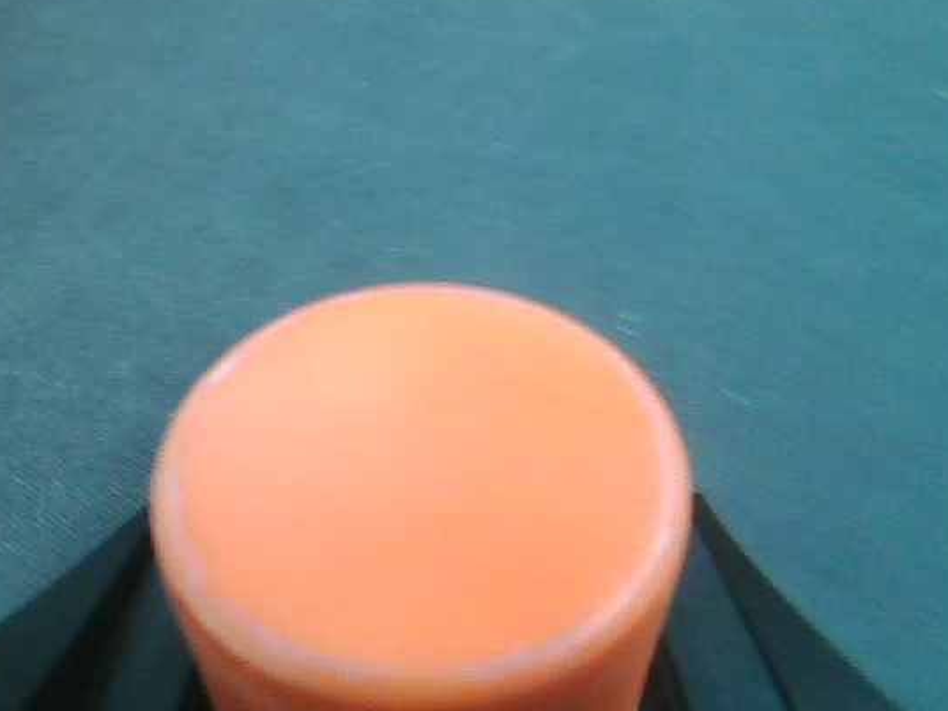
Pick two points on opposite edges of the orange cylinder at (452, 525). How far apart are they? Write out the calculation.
Actual size ~ 4.5 cm
Opposite edges: (151, 525), (690, 525)
Apparent size = 690 - 151 = 539 px
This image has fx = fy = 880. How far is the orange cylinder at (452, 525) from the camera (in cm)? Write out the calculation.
Depth = focal length * actual size / apparent size = 880 * 4.5 / 539 = 7.3 cm
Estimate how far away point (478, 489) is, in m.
0.075
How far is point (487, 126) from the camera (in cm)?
30.2
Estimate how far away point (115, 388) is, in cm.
23.4
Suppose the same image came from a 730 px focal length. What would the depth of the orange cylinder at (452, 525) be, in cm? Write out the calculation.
Depth = focal length * actual size / apparent size = 730 * 4.5 / 539 = 6.1 cm
